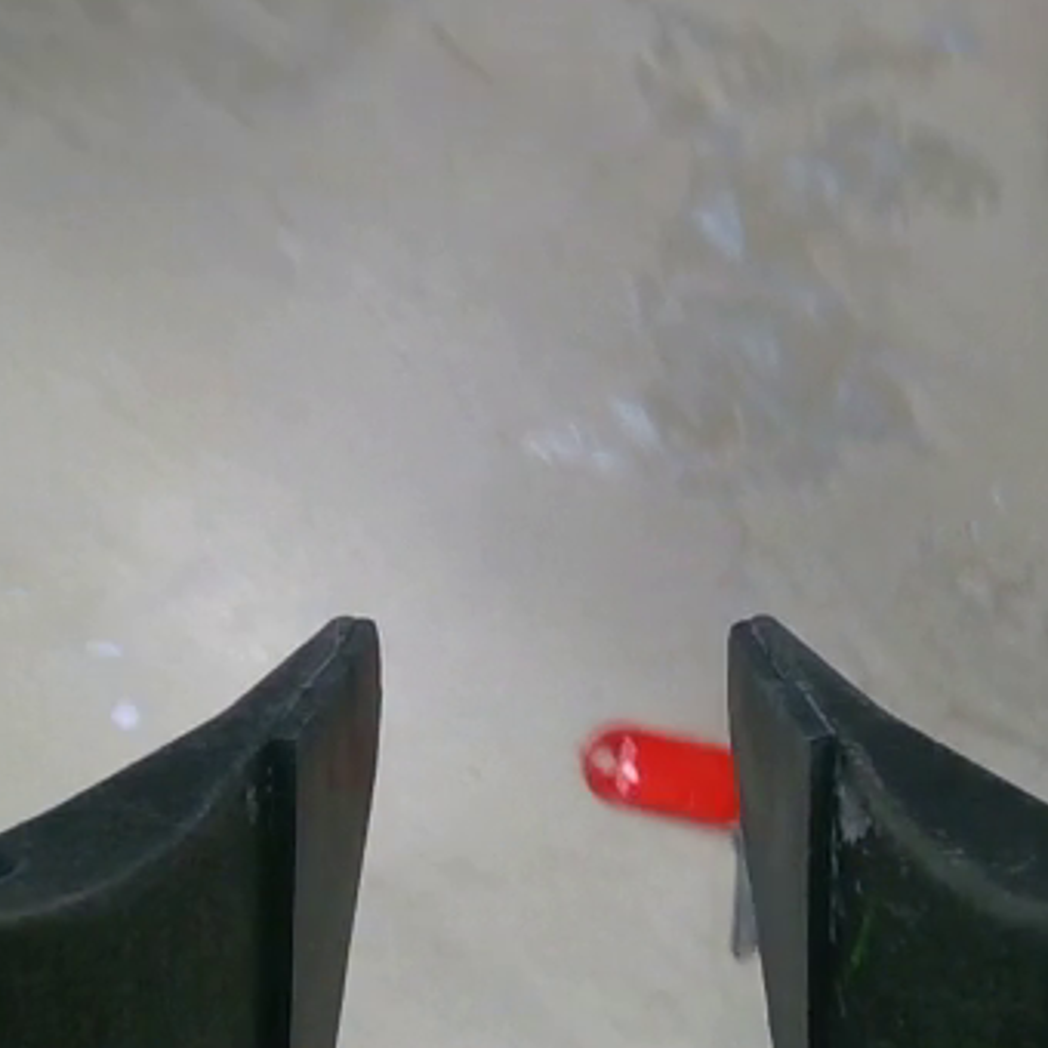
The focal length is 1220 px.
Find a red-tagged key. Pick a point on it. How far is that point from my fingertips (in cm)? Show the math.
Where the fingertips would meet: pixel (553, 641), depth ≈ 15.0 cm
Red-tagged key: pixel (648, 772), depth ≈ 33.6 cm
Ahead = object depth − fingertip depth = 33.6 − 15.0 = 18.6 cm
Right of the fingertips ≈ 2.5 cm
Down from the fingertips ≈ 5.6 cm
Distance = √(ahead² + right² + down²) = √(18.6² + 2.5² + 5.6²) = 19.6 cm
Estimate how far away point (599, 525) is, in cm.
35.9
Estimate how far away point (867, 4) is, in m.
0.407
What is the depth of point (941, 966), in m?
0.067
